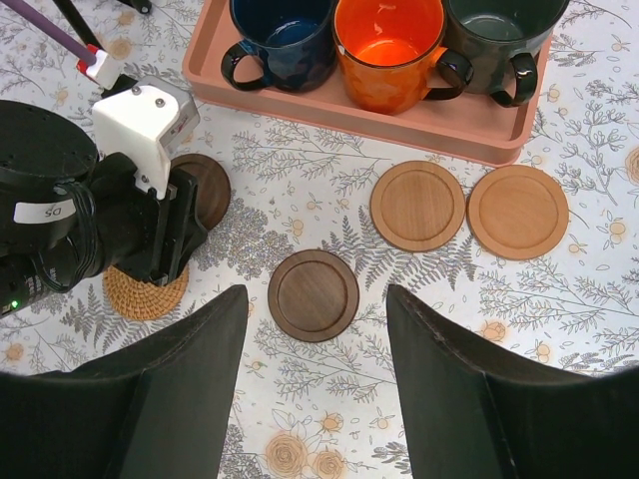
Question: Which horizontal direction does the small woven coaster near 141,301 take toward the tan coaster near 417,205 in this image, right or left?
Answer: right

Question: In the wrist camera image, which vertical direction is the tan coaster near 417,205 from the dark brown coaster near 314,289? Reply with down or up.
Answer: up

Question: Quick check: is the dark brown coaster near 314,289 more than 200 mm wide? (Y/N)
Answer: N

